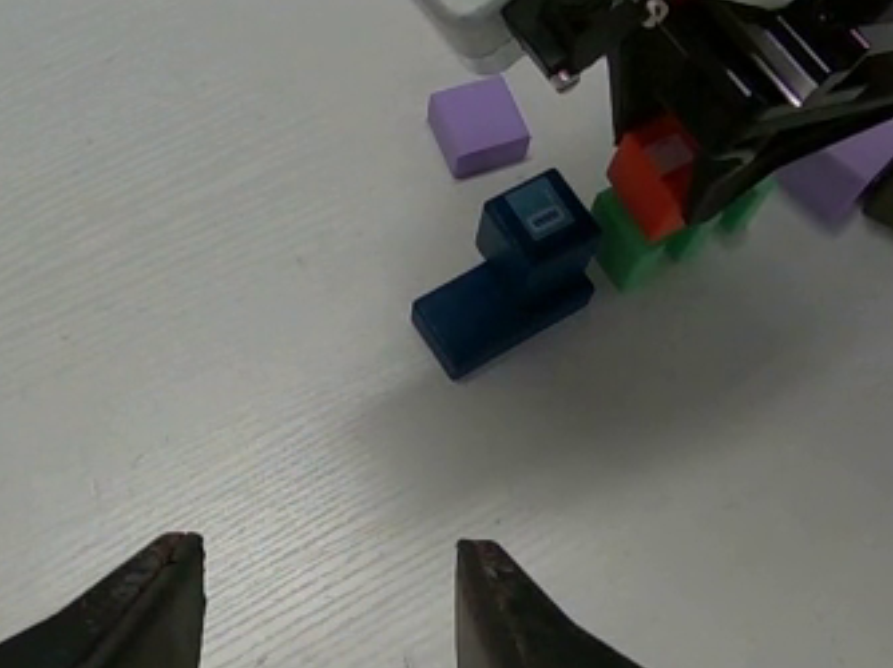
Q: Sweeping your eyes across this photo in one direction, from which side, right or left, should you start so that the purple block @ (479, 126) is seen before the green block @ (629, 257)?
A: Left.
Q: A curtain drawn across the picture starting from the right side would cover which first, the green block @ (629, 257) or the purple block @ (479, 126)?
A: The green block.
